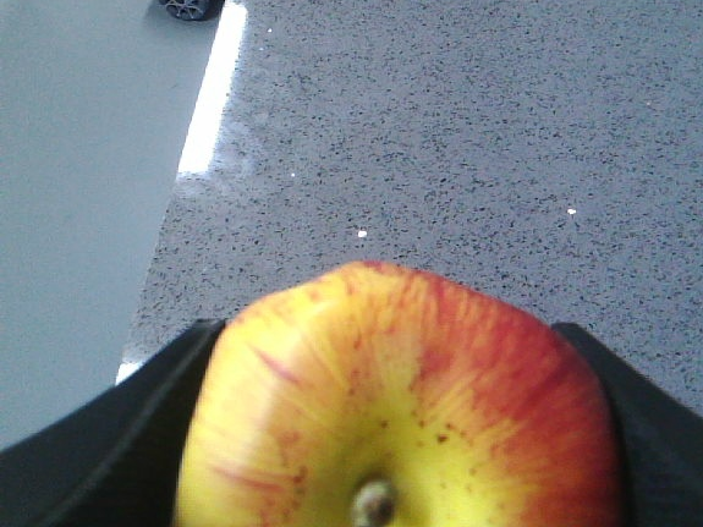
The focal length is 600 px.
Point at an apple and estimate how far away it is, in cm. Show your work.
Pixel: (375, 395)
Opposite edges: (201, 394), (603, 394)
Size in pixels = 603 − 201 = 402 px
Actual size ≈ 5.8 cm
Depth = focal length × actual size / size in pixels = 600 × 5.8 / 402 = 8.7 cm
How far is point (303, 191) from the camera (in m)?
0.406
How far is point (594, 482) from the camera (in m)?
0.080
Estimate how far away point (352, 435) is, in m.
0.081
